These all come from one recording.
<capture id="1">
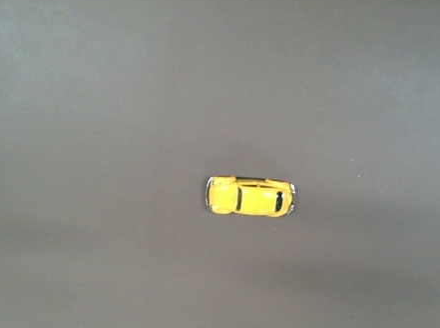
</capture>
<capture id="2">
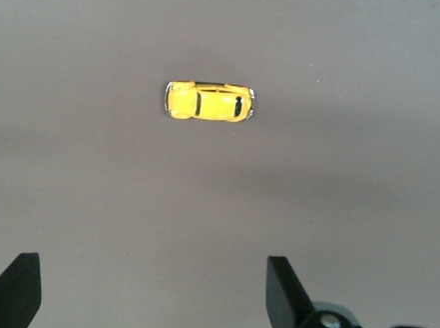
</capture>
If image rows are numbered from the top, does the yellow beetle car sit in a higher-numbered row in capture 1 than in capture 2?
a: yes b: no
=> a
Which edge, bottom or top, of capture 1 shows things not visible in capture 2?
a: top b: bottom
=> a
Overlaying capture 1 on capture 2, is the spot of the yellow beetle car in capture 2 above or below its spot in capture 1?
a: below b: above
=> b
